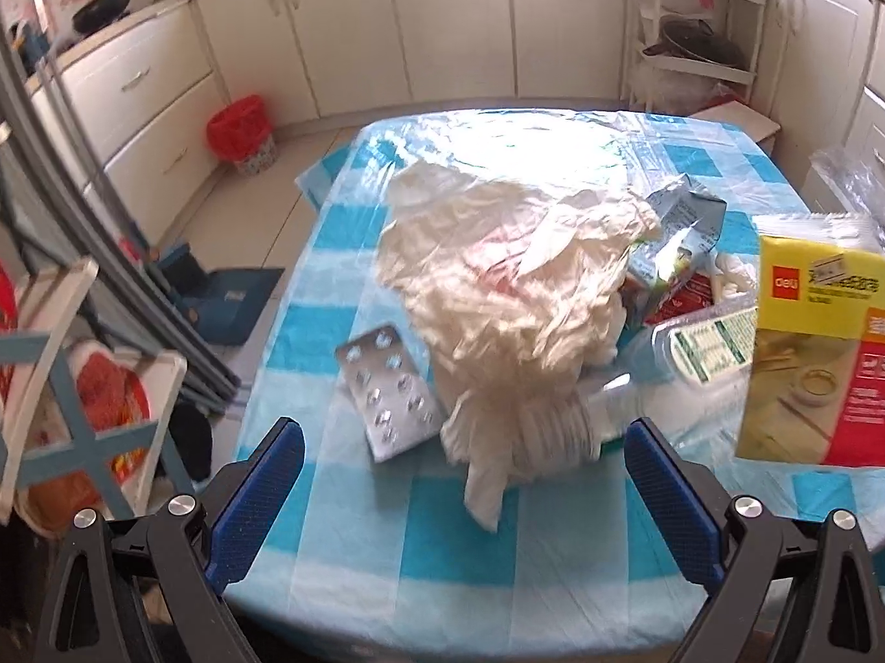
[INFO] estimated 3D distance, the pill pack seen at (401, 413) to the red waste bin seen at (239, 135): 53 in.
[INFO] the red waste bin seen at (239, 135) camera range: 45 in.
